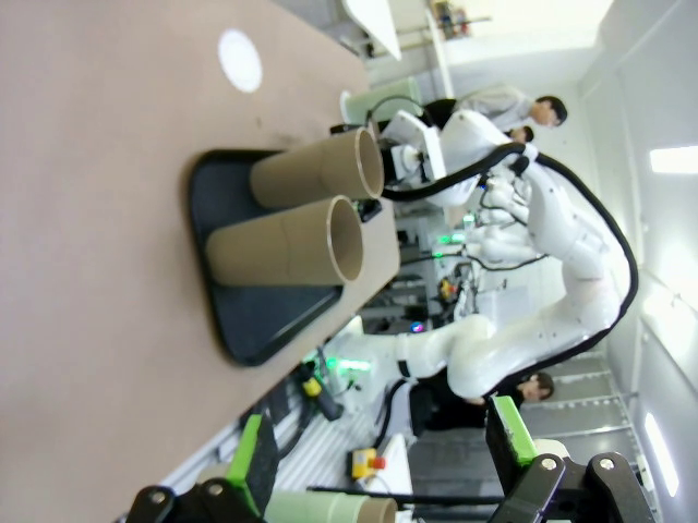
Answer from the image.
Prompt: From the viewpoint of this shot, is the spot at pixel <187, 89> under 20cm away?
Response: no

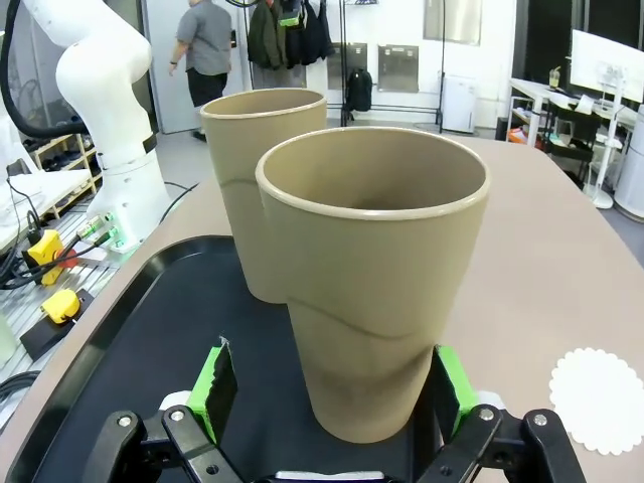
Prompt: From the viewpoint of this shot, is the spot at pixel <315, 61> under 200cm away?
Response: no

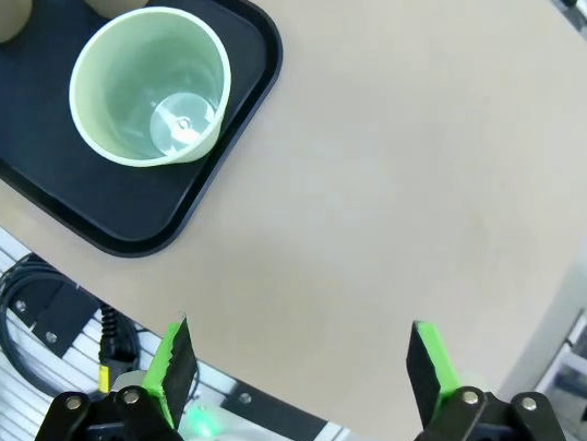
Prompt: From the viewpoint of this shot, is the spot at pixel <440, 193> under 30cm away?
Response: no

